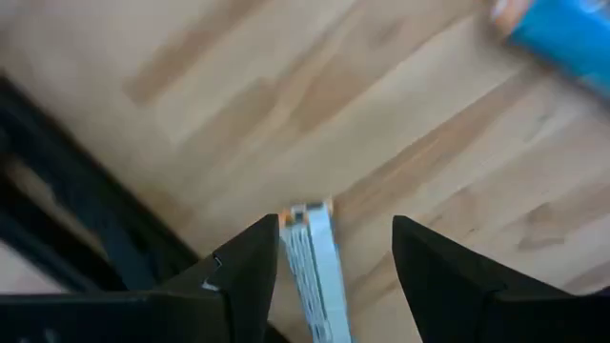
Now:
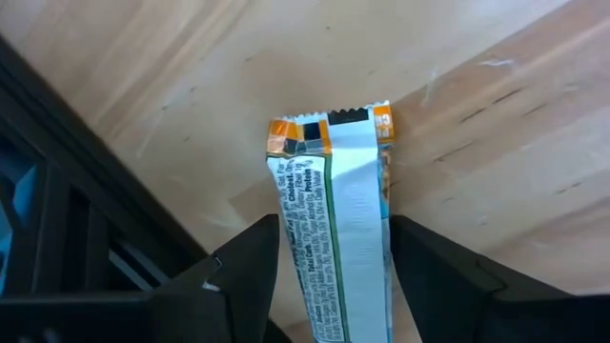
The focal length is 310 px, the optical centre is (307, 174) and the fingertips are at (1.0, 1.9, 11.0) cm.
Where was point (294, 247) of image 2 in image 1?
[295, 273]
